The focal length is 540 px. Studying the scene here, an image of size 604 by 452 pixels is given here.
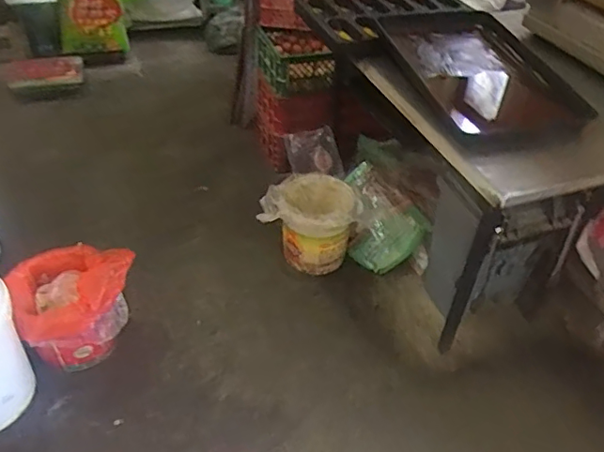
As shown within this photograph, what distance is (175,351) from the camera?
1.74 metres

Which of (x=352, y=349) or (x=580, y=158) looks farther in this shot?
(x=352, y=349)

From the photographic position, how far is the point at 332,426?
1488 millimetres

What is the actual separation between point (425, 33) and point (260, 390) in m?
1.20

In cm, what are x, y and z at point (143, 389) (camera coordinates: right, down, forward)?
(-44.2, 45.9, 155.5)

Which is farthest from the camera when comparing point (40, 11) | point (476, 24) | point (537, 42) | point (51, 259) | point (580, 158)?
point (40, 11)

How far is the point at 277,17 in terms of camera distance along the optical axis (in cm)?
222.4

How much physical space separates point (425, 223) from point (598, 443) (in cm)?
88.9

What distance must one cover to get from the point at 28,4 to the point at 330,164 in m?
1.46

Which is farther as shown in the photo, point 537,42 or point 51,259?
point 537,42

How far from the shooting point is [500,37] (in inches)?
70.96

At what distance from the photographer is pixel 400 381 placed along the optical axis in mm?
1610

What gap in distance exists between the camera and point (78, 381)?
1.58 m

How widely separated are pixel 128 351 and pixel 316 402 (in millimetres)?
582

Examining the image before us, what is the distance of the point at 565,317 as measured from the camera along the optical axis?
1789 millimetres

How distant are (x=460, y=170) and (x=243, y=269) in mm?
904

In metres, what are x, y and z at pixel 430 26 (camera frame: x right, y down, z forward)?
(0.411, -0.636, 1.707)

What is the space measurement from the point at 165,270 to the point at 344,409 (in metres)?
0.85

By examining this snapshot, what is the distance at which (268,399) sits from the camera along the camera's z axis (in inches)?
60.59

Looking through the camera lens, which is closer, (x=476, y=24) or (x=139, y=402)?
(x=139, y=402)

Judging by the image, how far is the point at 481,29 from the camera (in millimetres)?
1805

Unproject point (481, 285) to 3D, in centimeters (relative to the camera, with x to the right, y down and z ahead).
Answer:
(51.0, 17.0, 151.2)

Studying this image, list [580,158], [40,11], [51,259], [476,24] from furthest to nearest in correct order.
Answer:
1. [40,11]
2. [476,24]
3. [51,259]
4. [580,158]
